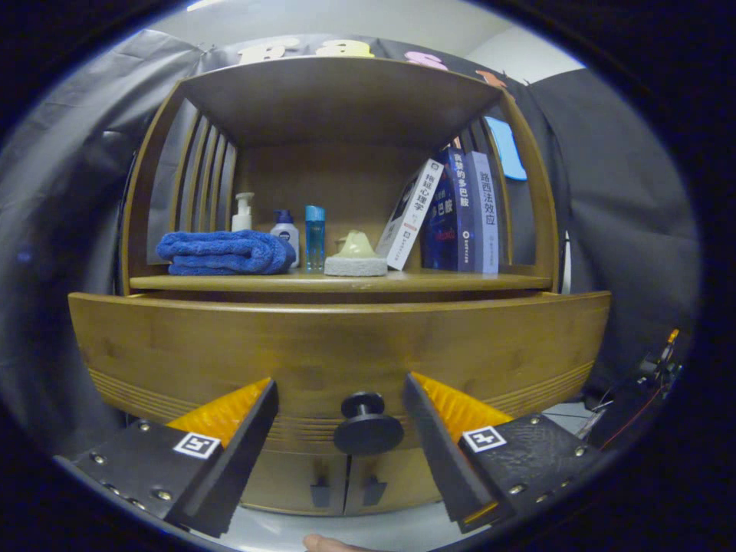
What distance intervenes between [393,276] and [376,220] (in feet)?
1.101

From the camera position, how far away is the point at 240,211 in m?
0.473

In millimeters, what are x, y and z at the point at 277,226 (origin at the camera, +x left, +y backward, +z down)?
(183, -486, -119)

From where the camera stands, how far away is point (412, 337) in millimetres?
152

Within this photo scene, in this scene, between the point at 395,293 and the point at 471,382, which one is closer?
the point at 471,382

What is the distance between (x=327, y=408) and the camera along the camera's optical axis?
0.146 meters

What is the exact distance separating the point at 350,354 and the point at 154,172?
1.115 feet

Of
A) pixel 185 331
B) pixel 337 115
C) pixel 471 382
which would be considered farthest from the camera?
pixel 337 115

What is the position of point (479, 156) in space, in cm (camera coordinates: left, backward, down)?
(-21.5, -38.7, -25.6)

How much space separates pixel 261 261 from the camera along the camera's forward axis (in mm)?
272

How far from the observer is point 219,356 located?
13.5 cm

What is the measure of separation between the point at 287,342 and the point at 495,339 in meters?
0.145

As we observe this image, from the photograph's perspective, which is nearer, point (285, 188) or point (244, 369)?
point (244, 369)

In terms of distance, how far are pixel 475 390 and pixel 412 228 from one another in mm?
332

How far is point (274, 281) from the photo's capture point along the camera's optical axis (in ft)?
0.740

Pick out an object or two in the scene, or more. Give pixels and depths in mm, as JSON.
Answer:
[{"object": "folded fluffy blue towel", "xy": [223, 253], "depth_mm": 261}, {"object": "translucent blue tube-shaped container", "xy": [314, 238], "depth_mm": 483}, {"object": "white pump bottle", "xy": [241, 212], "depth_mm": 473}, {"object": "blue cap", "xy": [284, 216], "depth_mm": 489}, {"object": "rough grey stone-like slab", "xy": [355, 265], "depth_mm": 270}, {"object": "round dark knob", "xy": [368, 424], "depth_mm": 116}]

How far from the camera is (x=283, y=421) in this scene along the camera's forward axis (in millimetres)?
140

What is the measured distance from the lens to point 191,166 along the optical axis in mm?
320
